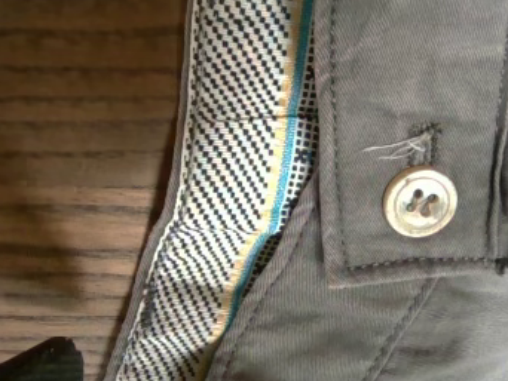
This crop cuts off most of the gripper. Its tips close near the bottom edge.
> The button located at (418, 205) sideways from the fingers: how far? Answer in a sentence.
Seen from the wrist camera, the button located at (418, 205) is offset from the fingertips by 0.9 in to the right.
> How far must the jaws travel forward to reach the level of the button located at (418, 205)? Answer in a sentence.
Projected onto the approach axis, the distance from the fingertips to the button located at (418, 205) comes to 0.9 in.
